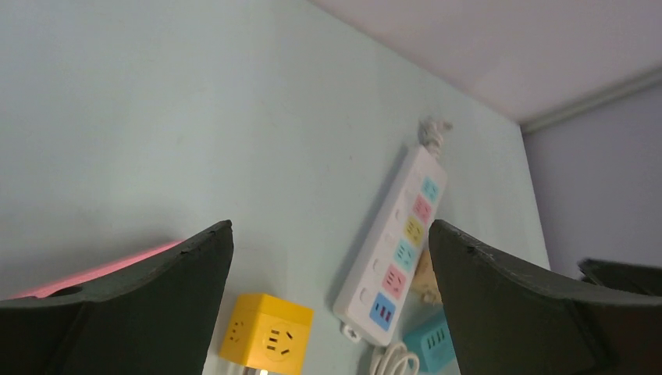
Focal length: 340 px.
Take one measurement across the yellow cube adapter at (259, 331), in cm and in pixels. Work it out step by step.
Physical size ≈ 7.5 cm
Endpoints: (229, 321), (305, 346)
Size in pixels = √((305 − 229)² + (346 − 321)²) = 80 px
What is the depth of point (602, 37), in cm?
60.6
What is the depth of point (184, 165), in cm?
34.1
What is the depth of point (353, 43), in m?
0.559
